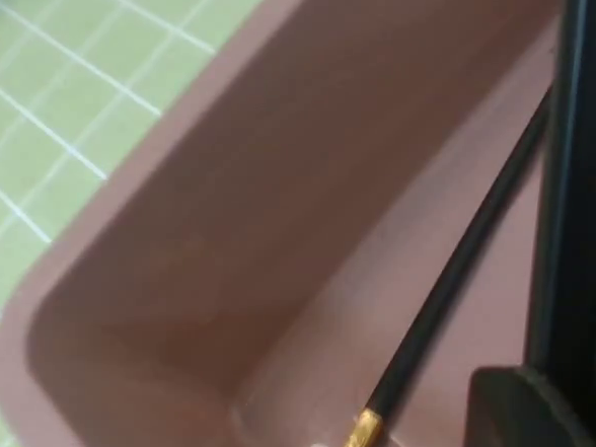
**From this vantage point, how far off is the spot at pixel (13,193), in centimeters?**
39.4 centimeters

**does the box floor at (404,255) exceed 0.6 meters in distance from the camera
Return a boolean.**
false

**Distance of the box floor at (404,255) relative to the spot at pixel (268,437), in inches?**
2.8 inches

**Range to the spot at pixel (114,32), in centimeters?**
41.4 centimeters

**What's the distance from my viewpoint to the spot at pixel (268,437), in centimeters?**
28.5 centimeters

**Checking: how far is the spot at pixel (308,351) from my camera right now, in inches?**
11.5 inches

